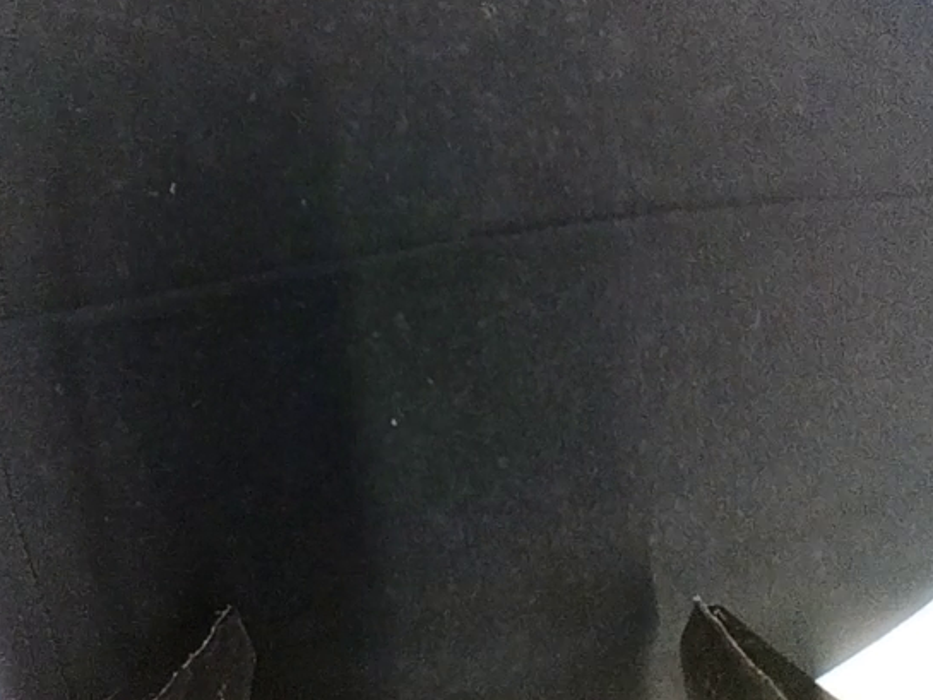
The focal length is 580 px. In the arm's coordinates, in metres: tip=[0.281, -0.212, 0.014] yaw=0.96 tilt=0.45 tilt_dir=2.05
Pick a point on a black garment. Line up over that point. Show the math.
Black garment: pixel (444, 302)
Where the gripper would land: (458, 631)
Error right in the picture: about -0.001 m
Error up in the picture: about 0.061 m
Picture right, in the arm's axes = (cos(yaw), sin(yaw)) = (cos(0.96), sin(0.96)) = (0.574, 0.819)
Picture up, in the arm's axes = (-sin(yaw), cos(yaw)) = (-0.819, 0.574)
Move = error right * picture right + error up * picture up = -0.001 * (0.574, 0.819) + 0.061 * (-0.819, 0.574) = (-0.051, 0.034) m
New position = tip + move = (0.281, -0.212) + (-0.051, 0.034) = (0.230, -0.178) m
Length of the move = sqrt((-0.051)^2 + 0.034^2) = 0.061 m
Lined up before the move (within 0.02 m)? 0.061 >= 0.02, so no
